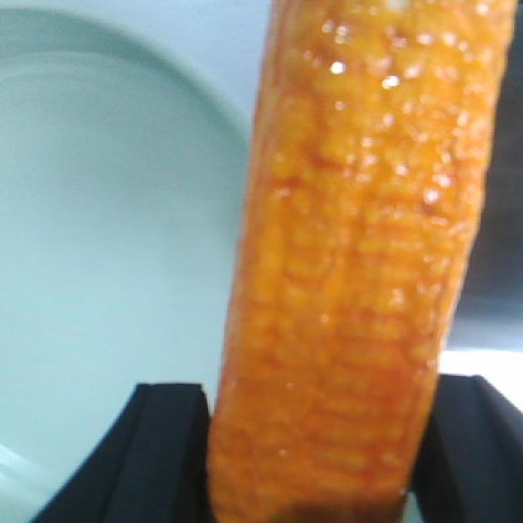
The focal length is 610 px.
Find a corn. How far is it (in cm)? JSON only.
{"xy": [382, 67], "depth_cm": 8.7}
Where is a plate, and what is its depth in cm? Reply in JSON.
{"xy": [72, 167], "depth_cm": 23.0}
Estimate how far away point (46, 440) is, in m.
0.244
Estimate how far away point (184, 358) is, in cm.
23.0
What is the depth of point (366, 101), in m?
0.088
